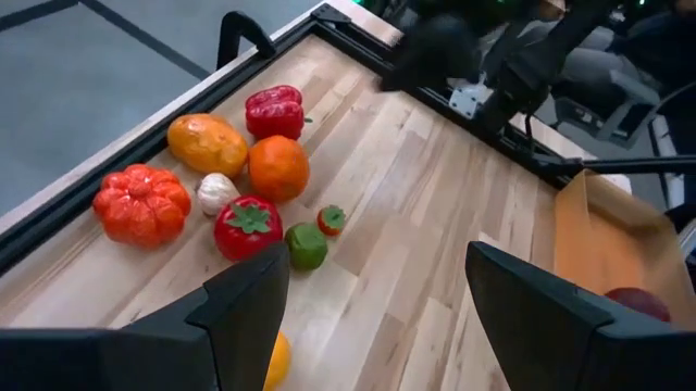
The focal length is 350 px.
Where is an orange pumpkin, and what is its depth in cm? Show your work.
Position in the image: (141, 204)
Edges: (131, 245), (151, 167)
Apparent size = √((151 − 131)² + (245 − 167)²) = 81 px
True size ≈ 7.5 cm
Distance = focal length × true size ÷ apparent size = 350 × 7.5 ÷ 81 = 32.4 cm
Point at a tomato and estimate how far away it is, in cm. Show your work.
Position in the image: (247, 229)
Edges: (216, 242), (276, 209)
Apparent size = √((276 − 216)² + (242 − 209)²) = 68 px
True size ≈ 6.5 cm
Distance = focal length × true size ÷ apparent size = 350 × 6.5 ÷ 68 = 33.5 cm
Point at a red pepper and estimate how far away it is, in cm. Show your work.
Position in the image: (274, 104)
Edges: (245, 115), (302, 111)
Apparent size = √((302 − 245)² + (115 − 111)²) = 57 px
True size ≈ 7.0 cm
Distance = focal length × true size ÷ apparent size = 350 × 7.0 ÷ 57 = 43.0 cm
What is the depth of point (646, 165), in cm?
56.0
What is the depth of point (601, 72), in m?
1.556
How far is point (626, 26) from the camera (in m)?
1.437
